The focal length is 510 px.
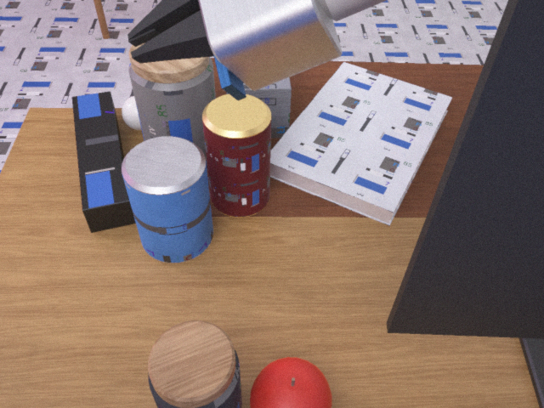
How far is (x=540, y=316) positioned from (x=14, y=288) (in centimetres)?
45.6

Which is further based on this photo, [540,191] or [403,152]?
[403,152]

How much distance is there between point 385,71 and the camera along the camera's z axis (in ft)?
2.484

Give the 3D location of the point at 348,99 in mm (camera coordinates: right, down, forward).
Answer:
(101, -137, 671)

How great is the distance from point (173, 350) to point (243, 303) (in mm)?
143

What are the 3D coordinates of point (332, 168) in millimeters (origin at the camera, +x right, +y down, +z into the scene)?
(70, -40, 585)

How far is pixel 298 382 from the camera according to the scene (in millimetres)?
382

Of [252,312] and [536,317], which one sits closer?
[536,317]

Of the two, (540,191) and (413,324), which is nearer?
(540,191)

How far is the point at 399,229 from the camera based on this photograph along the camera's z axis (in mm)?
557

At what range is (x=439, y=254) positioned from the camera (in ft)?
0.953

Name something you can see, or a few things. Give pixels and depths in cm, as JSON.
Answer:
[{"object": "book", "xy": [360, 141], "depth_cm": 61.7}, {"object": "box", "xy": [100, 162], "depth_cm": 56.3}, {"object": "jar", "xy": [195, 368], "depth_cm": 34.8}, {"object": "can", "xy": [169, 198], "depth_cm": 44.7}]

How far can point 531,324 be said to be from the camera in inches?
13.61

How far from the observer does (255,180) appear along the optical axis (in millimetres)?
523

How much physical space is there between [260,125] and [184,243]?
0.135 metres

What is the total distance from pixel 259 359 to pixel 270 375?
0.067 metres

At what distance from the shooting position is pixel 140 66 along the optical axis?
1.660 ft

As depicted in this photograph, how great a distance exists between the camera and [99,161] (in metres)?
0.564
